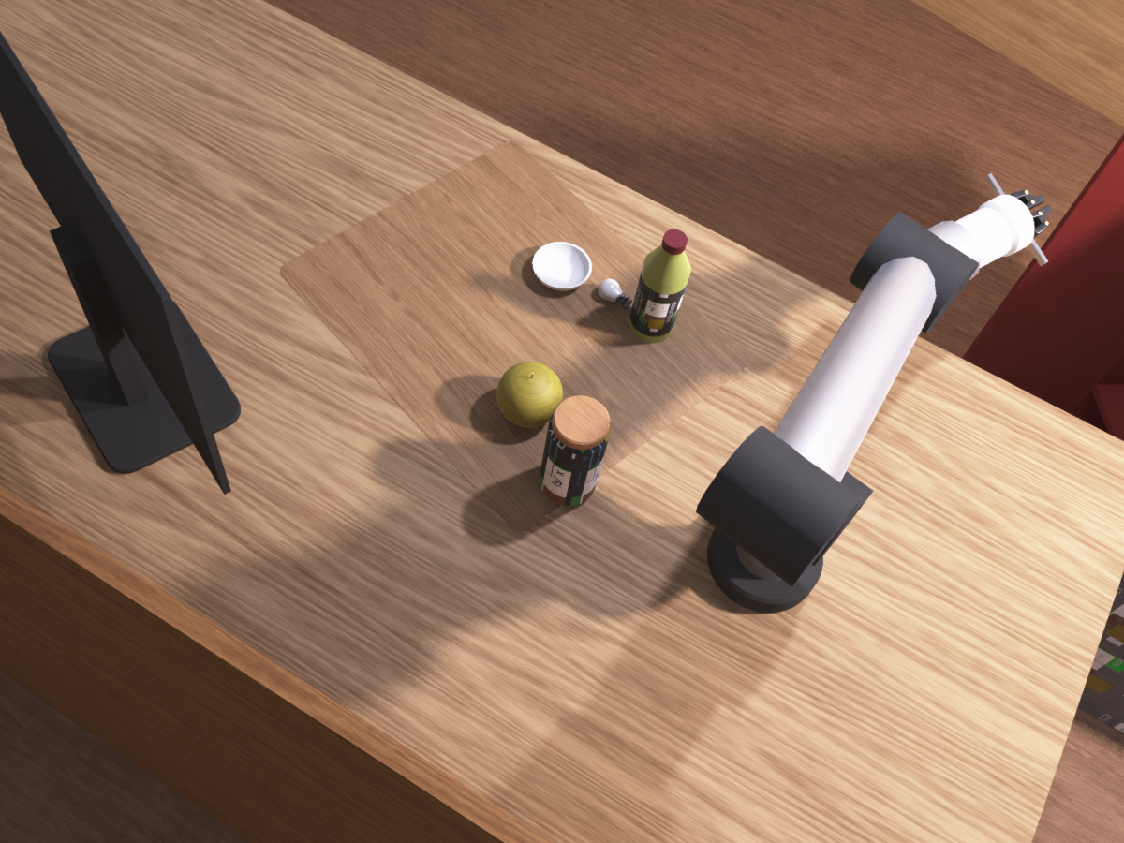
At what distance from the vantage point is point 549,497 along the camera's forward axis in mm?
1377

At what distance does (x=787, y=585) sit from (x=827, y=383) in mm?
296

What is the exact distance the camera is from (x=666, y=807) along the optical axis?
1209mm

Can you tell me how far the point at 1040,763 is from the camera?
1.278m

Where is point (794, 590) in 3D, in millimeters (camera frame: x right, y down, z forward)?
(272, 197, 1319)

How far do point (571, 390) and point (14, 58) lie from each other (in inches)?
29.07

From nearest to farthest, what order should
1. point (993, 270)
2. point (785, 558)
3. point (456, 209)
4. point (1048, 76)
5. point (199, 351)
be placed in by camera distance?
point (785, 558), point (199, 351), point (456, 209), point (993, 270), point (1048, 76)

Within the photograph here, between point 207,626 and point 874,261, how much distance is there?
861 millimetres

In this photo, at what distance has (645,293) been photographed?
144.8 cm

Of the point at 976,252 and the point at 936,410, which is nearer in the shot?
the point at 976,252

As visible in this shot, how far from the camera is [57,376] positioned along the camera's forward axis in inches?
54.88

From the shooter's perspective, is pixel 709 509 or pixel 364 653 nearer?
pixel 709 509

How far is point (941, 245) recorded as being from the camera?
52.61 inches

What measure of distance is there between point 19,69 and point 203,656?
54.6cm

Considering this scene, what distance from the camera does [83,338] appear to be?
56.04 inches

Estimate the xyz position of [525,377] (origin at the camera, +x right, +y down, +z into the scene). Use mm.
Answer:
(-45, -53, 1383)

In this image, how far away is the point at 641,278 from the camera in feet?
4.748
